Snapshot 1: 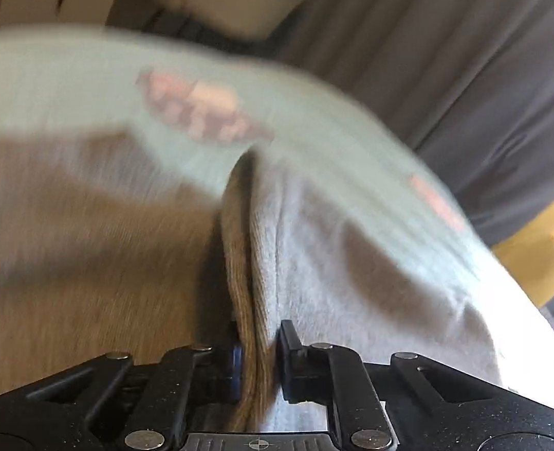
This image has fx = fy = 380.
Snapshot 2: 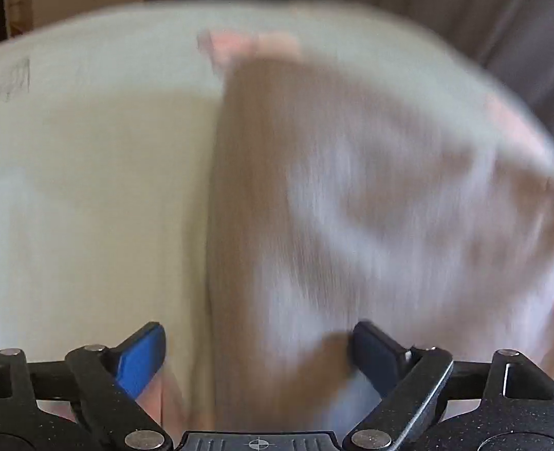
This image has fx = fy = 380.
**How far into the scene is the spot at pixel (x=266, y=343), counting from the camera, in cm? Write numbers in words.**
Fourteen centimetres

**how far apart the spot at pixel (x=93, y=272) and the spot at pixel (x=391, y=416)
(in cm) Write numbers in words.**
Sixteen centimetres

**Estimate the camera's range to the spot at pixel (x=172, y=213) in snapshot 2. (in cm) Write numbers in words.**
Twenty-one centimetres

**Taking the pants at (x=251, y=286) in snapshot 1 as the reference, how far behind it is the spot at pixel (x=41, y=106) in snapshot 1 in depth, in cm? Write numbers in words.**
Eleven centimetres

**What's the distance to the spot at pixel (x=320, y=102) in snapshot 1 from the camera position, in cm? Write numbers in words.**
Fifty-eight centimetres

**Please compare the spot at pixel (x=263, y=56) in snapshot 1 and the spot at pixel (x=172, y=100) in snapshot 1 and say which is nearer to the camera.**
The spot at pixel (x=172, y=100) in snapshot 1

